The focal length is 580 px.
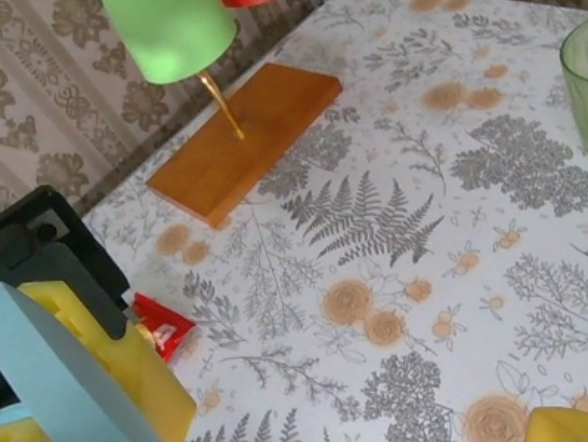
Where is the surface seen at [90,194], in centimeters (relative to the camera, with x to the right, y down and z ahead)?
(-26.9, -3.5, 76.3)

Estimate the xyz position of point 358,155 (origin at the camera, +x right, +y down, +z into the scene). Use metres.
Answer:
(0.062, -0.063, 0.560)

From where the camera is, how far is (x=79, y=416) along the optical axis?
0.294 feet

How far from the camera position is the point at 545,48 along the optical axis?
0.553 m

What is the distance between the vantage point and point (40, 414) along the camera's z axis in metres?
0.087

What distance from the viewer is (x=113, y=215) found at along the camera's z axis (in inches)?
25.97

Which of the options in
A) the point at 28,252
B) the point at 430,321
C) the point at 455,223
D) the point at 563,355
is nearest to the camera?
the point at 28,252

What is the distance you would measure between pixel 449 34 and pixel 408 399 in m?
0.413

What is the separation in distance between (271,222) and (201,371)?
155mm

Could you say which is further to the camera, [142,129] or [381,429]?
[142,129]

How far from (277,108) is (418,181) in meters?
0.203

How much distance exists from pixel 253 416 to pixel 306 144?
289 mm

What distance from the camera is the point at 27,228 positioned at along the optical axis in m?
0.166

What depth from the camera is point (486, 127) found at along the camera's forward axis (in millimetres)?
517

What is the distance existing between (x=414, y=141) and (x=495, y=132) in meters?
0.073

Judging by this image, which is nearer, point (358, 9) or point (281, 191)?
point (281, 191)

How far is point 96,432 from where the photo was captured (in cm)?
9.0

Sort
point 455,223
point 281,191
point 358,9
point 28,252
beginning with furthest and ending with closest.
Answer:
point 358,9 → point 281,191 → point 455,223 → point 28,252

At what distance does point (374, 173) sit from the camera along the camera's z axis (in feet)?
1.761

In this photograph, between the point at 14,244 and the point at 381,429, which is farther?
the point at 381,429

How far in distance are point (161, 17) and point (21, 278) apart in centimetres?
29.6

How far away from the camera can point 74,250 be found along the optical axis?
0.179 m

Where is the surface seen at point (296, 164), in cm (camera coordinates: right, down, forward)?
(0.2, -5.7, 58.9)
